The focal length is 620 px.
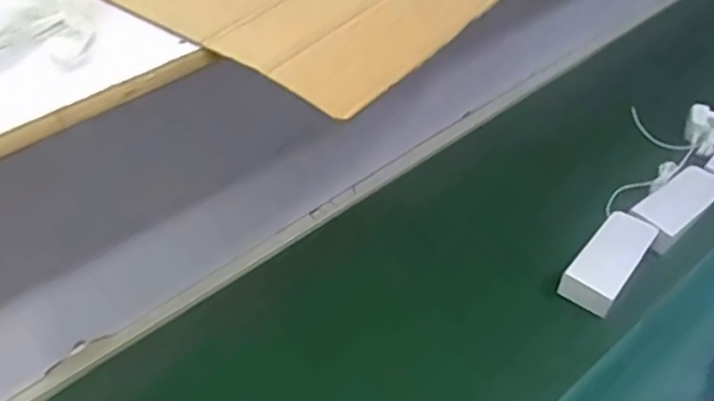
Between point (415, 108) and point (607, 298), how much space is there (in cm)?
39.0

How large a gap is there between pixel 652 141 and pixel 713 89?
0.551 ft

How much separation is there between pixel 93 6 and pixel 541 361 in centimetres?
75.5

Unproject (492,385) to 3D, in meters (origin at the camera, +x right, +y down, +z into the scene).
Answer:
(0.210, 0.285, 0.954)

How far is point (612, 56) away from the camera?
104.6cm

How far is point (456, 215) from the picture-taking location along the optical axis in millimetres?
956

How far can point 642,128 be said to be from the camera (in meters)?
0.976

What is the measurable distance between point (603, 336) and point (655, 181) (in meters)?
0.255

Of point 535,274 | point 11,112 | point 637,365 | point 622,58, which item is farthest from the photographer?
point 622,58

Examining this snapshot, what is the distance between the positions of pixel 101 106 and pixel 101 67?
36mm

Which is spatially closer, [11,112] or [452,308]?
[11,112]

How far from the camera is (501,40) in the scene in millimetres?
995

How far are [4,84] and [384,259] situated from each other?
0.660 m

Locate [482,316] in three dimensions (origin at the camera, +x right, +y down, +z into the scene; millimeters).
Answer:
(192, 177, 945)

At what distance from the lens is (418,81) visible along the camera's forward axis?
0.927m

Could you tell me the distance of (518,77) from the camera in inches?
42.81

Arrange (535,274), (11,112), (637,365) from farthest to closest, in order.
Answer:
1. (535,274)
2. (637,365)
3. (11,112)

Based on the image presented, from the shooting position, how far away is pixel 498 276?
0.928 metres

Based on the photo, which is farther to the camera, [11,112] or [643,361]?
[643,361]

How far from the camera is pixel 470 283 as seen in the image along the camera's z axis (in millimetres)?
942

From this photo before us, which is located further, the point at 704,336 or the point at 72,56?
the point at 704,336

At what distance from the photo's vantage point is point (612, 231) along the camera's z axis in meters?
0.809

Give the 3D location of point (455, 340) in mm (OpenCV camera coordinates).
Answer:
(155, 220, 969)
